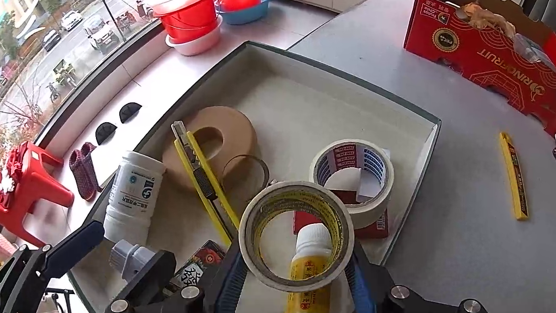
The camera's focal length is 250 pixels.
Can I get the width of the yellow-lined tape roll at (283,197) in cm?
Roughly 4.6cm.

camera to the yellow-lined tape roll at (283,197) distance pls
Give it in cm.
Roughly 11.0cm.

